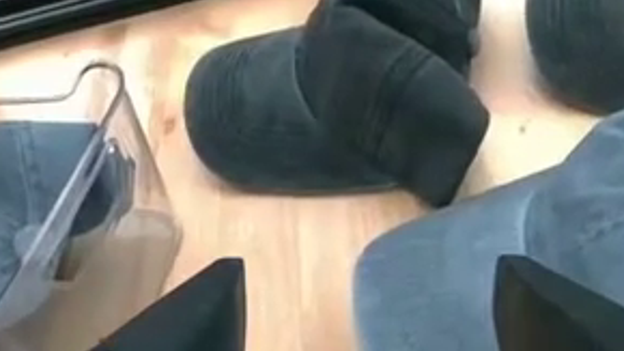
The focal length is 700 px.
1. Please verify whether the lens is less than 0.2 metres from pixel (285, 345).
no
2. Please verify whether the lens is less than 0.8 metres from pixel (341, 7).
yes
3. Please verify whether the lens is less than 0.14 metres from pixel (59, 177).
no
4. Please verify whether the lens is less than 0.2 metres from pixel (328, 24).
no
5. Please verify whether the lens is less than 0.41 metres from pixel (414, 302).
yes
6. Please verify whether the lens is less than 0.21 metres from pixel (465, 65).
no
